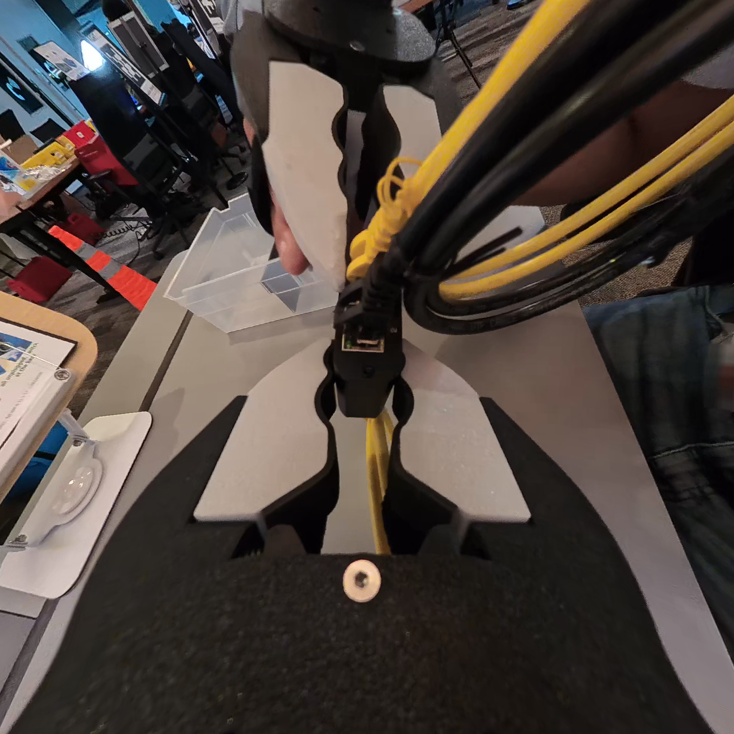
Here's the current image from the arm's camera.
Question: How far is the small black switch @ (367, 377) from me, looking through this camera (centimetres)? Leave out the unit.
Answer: 9.4

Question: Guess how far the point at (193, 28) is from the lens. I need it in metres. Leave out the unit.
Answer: 2.452

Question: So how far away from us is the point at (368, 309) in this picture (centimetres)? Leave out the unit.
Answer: 8.0

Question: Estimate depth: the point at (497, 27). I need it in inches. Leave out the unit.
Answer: 100.2

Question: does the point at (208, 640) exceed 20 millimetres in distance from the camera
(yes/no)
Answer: Yes

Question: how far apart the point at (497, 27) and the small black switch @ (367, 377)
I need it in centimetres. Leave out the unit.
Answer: 388.3

